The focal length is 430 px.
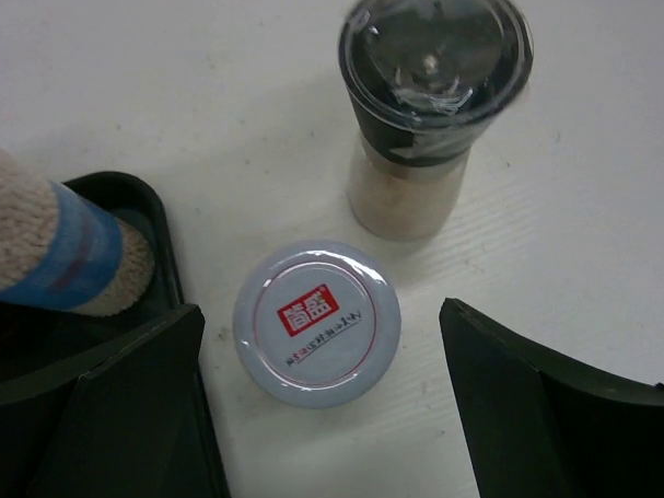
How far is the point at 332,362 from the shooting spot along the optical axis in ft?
0.495

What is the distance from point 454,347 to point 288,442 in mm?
140

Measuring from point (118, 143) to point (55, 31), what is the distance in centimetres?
11.1

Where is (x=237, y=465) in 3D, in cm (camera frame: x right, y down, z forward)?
(-5.1, 11.8, 23.2)

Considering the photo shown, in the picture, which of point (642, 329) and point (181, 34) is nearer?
point (642, 329)

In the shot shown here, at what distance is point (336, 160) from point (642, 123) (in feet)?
0.638

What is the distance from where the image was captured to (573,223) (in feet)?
0.834

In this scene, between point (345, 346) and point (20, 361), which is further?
point (20, 361)

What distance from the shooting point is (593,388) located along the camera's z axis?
0.072m

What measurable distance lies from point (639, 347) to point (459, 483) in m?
0.124

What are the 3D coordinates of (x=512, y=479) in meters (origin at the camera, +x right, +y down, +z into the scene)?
(0.038, 0.049, 0.090)

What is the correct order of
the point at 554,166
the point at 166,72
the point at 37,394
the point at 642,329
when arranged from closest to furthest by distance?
the point at 37,394, the point at 642,329, the point at 554,166, the point at 166,72

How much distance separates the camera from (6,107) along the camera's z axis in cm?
30.1

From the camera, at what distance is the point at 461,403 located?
126 millimetres

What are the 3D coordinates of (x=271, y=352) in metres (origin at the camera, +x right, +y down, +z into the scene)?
(-0.021, 0.037, 0.152)

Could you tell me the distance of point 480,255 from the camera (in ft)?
0.829

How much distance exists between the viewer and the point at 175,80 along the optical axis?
0.976 ft

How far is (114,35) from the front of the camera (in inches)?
12.25

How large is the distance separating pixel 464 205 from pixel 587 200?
0.074 meters

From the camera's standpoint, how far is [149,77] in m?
0.300

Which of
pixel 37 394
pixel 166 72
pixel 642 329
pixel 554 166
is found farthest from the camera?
pixel 166 72

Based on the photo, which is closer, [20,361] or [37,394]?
[37,394]

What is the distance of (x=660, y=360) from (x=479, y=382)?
0.189 metres
